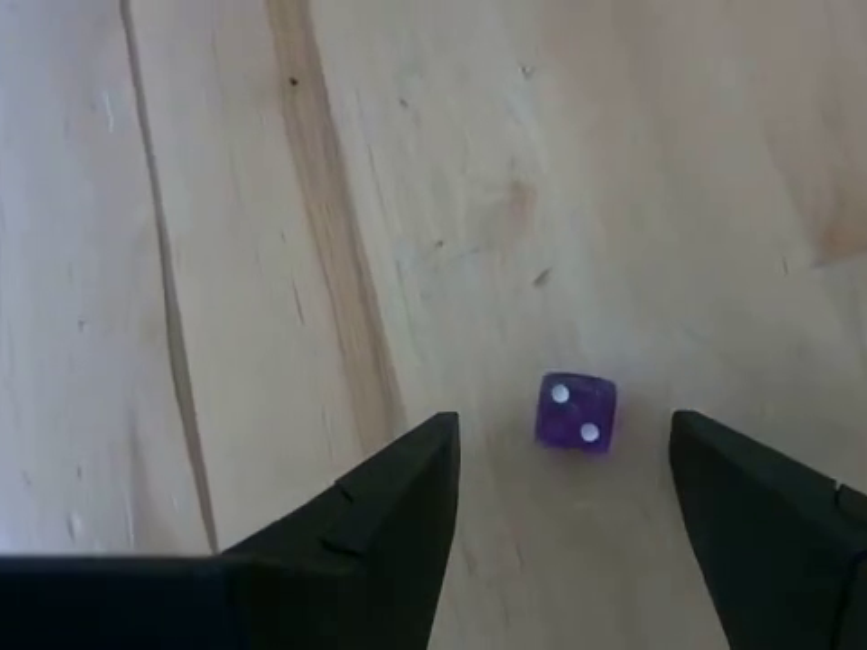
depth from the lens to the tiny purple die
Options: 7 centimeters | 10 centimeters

10 centimeters

